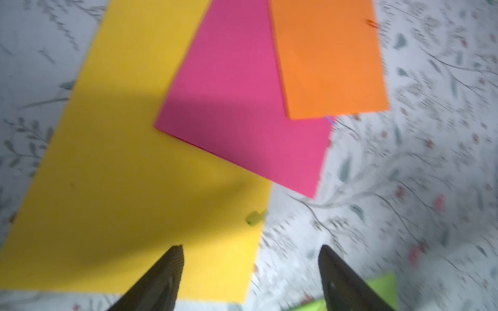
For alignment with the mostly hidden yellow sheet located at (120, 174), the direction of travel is left.
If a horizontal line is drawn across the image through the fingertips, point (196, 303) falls below it.
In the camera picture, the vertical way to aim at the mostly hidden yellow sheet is up.
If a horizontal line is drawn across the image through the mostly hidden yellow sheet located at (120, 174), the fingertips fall below it.
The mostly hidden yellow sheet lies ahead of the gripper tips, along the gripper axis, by 35 millimetres.
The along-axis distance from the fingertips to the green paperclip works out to 45 millimetres.
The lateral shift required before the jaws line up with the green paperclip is 4 millimetres right.
